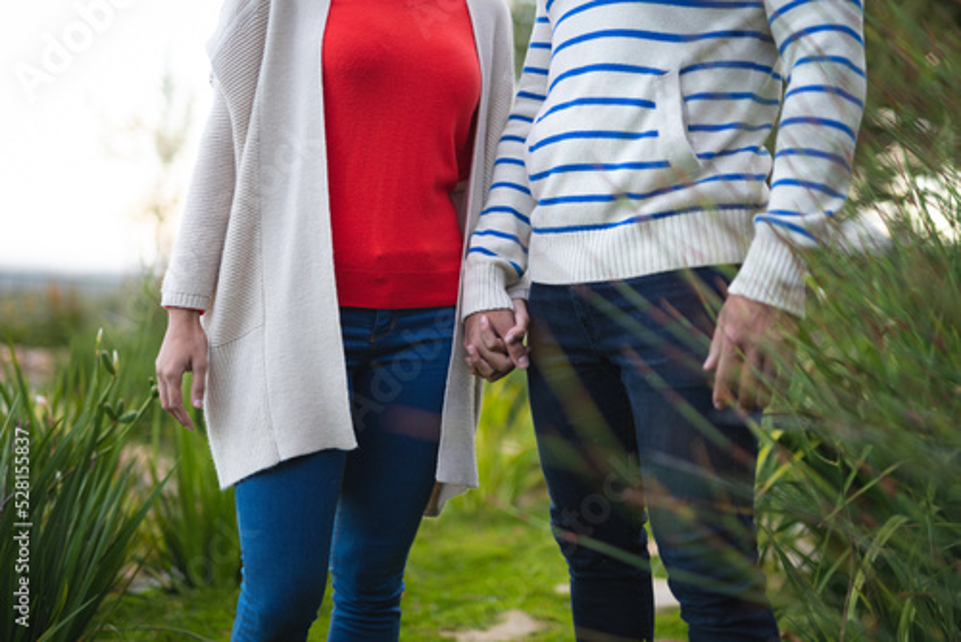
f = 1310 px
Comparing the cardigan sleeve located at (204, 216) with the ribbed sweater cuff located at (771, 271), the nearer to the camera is the ribbed sweater cuff.
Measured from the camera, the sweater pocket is 1.8 m away.
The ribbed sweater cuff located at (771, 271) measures 0.1 m across.
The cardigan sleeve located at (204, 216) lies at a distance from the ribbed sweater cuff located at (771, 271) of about 0.9 m.
